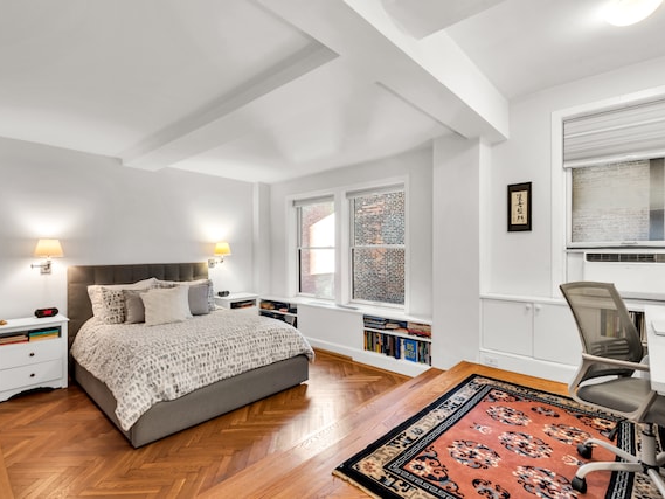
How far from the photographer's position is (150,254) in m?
4.37

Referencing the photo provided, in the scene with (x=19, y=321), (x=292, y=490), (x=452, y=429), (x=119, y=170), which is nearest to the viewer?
(x=292, y=490)

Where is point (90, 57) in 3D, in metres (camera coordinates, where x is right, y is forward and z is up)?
(-1.45, 2.07, 1.15)

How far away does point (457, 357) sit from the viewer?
3398 mm

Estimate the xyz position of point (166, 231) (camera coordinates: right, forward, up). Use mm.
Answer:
(-2165, 4524, 229)

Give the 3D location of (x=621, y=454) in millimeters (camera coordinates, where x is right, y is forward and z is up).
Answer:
(1419, 1727, -1005)

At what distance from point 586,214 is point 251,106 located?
277cm

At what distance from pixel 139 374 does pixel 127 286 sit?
5.71 ft

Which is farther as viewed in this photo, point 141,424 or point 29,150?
point 29,150

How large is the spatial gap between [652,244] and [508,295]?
1.06 meters

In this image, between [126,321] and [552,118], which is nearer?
[552,118]

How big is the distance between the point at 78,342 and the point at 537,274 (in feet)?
14.3

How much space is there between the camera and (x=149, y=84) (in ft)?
7.89

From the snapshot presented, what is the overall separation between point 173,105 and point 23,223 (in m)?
2.17

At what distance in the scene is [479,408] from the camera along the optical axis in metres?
2.49

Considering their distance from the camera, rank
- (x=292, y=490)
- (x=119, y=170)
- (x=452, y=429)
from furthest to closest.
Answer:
(x=119, y=170) > (x=452, y=429) > (x=292, y=490)

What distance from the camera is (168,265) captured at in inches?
176

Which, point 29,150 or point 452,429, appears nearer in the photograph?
point 452,429

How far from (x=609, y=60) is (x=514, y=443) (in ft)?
8.77

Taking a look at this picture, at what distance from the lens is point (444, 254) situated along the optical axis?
346 cm

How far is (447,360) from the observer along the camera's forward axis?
348cm

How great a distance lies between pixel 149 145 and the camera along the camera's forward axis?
142 inches

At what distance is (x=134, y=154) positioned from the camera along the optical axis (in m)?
3.84
